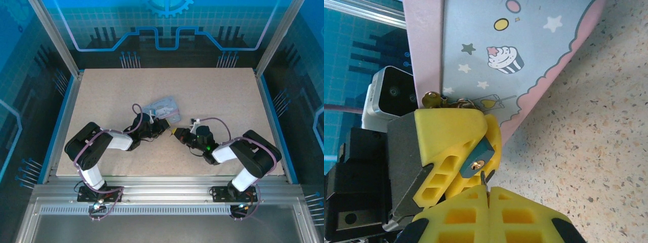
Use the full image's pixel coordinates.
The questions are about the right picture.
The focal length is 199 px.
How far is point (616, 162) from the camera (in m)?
0.118
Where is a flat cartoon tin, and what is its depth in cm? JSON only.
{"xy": [491, 30], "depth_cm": 7.1}
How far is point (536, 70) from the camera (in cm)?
8.4
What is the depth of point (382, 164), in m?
0.135
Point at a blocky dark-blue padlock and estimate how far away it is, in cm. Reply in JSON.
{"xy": [474, 154], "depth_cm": 10.8}
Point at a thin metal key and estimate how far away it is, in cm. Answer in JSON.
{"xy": [483, 178], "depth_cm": 12.5}
